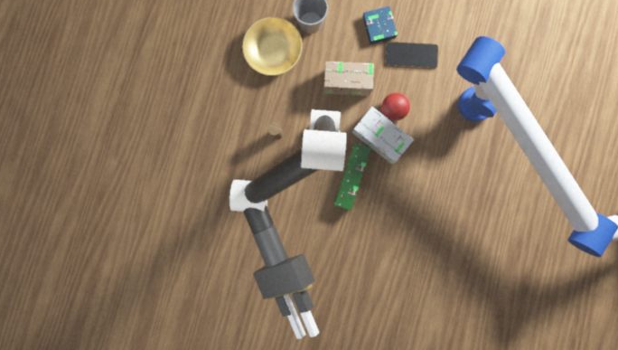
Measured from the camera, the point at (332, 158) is 674 millimeters away.
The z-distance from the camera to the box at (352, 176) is 1138 millimeters.
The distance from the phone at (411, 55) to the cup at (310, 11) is 308 millimeters.
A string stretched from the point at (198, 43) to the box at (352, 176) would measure 573 millimeters.
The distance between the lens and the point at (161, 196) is 1186 millimeters.
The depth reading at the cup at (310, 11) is 1198 millimeters.
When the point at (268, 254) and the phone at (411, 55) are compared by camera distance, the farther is the phone at (411, 55).
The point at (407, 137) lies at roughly 1119 millimeters from the camera.
